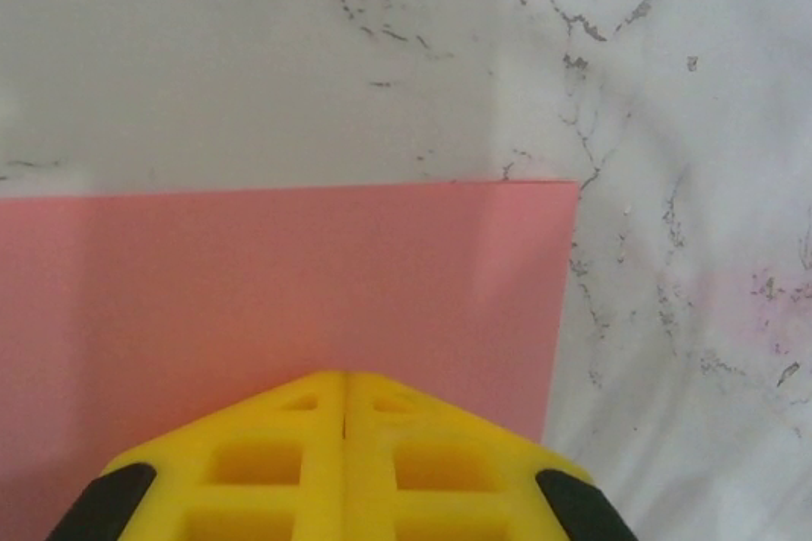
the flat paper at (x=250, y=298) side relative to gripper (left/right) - left
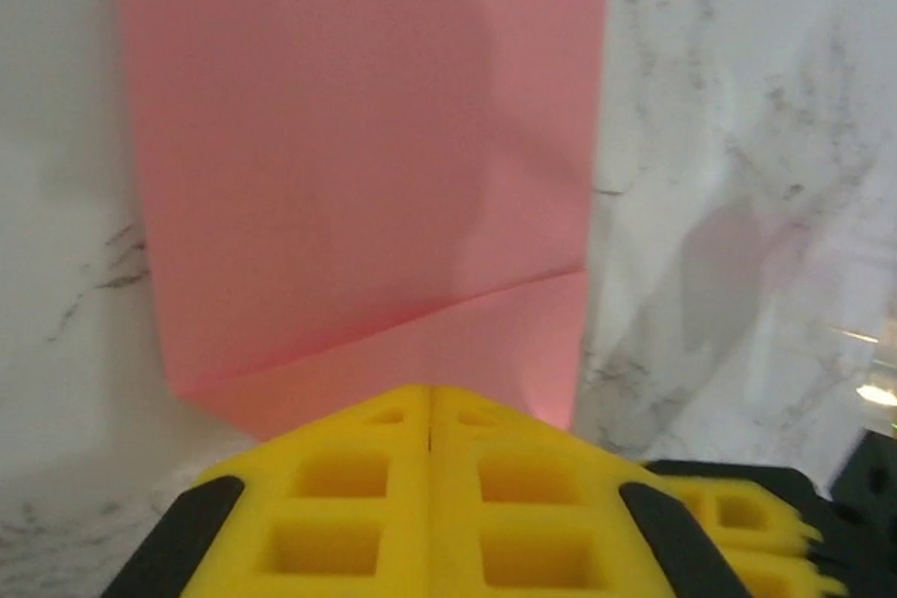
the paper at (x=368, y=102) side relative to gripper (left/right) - left
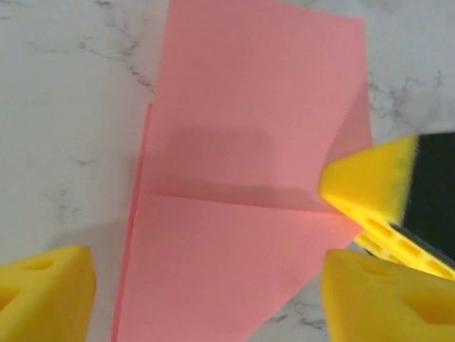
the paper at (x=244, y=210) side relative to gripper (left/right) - right
